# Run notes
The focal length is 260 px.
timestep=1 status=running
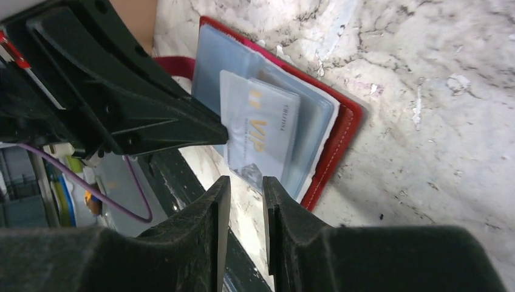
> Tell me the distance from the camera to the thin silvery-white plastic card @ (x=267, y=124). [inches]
roughly 6.4 inches
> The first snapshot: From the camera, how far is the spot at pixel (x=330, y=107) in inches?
roughly 5.7 inches
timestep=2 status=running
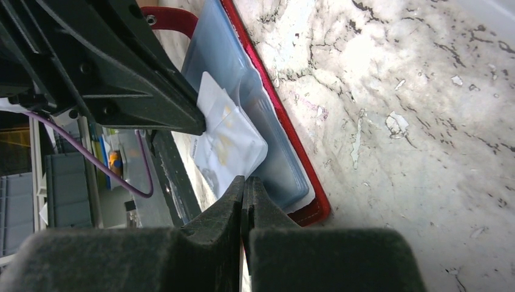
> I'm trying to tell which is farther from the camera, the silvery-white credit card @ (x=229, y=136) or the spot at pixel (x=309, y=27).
the silvery-white credit card @ (x=229, y=136)
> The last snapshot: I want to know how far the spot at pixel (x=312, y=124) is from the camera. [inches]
roughly 4.7 inches
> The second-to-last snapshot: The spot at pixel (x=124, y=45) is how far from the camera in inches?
roughly 6.6 inches
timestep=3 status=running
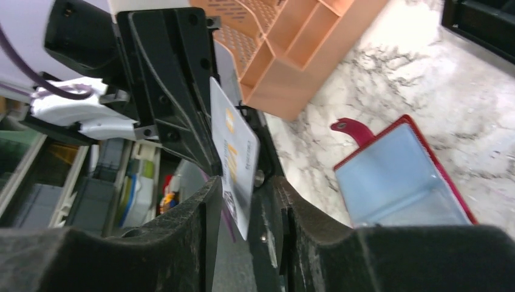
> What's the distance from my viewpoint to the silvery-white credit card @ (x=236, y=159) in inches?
roughly 5.2 inches
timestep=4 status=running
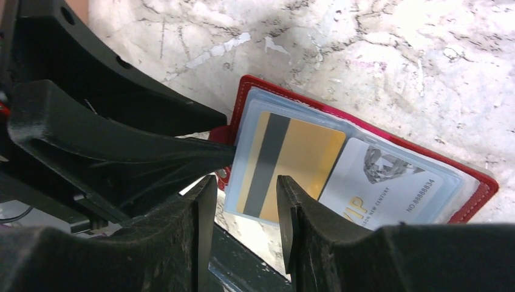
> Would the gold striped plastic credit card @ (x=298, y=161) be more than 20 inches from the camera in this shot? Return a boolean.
false
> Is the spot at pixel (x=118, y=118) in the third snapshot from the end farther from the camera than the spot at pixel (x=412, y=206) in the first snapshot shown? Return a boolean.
true
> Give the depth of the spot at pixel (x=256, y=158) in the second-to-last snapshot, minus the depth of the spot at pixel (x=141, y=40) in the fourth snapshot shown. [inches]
-4.5 inches
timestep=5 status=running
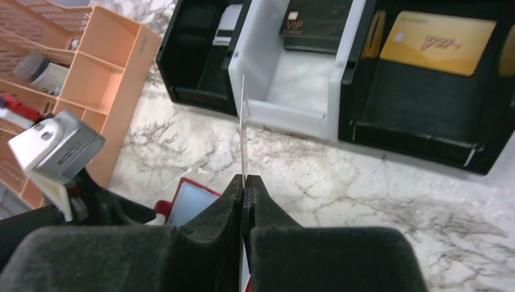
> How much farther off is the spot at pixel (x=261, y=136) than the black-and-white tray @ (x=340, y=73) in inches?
roughly 4.4 inches
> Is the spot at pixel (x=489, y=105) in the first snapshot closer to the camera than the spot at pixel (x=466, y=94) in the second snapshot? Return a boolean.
false
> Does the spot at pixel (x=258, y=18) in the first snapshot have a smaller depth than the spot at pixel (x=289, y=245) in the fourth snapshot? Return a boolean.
false
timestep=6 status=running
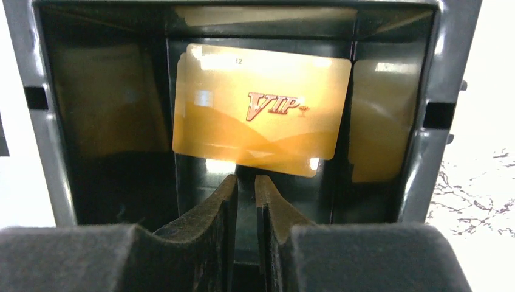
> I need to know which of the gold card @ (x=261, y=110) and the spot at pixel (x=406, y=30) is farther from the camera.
the gold card @ (x=261, y=110)
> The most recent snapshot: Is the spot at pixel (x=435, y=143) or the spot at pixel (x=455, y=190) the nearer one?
the spot at pixel (x=435, y=143)
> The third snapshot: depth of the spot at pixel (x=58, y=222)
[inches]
roughly 68.6 inches
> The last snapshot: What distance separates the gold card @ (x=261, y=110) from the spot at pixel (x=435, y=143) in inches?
roughly 3.5 inches
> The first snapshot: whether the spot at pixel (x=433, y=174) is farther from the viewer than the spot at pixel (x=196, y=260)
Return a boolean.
true
